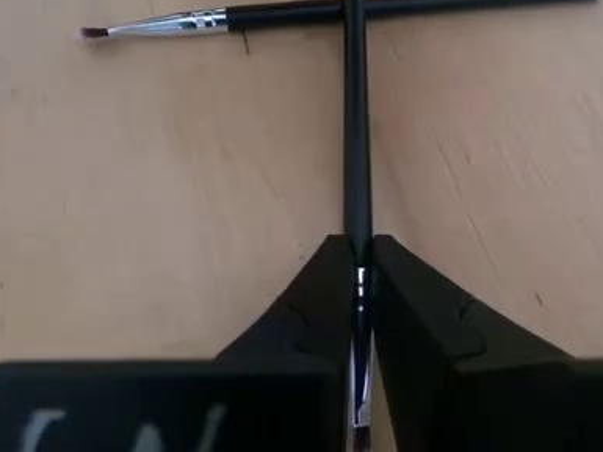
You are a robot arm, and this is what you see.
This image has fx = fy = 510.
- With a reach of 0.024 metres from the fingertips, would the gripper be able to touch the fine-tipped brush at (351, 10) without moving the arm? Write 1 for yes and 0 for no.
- 0
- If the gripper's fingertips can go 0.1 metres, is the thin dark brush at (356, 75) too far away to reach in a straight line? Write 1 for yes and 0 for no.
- 0
